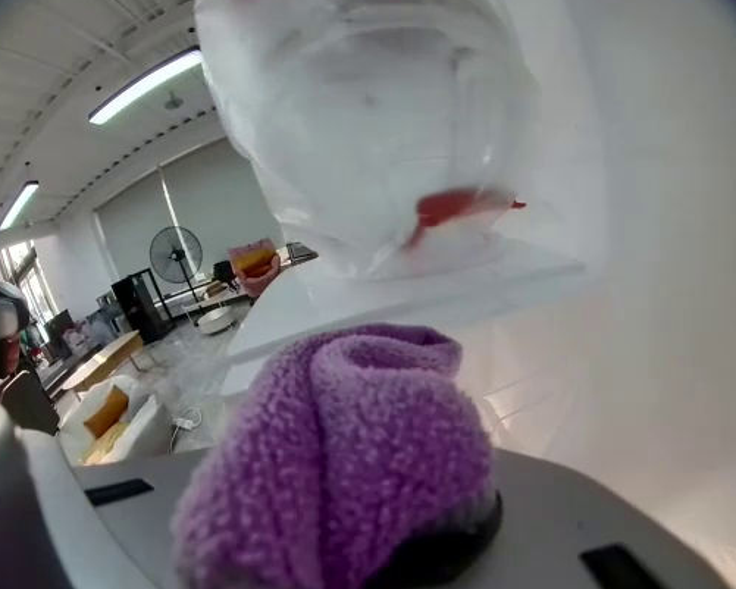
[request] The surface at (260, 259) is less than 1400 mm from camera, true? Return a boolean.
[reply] false
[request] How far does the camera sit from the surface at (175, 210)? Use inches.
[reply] 109.1
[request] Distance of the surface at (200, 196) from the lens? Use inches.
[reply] 110.6
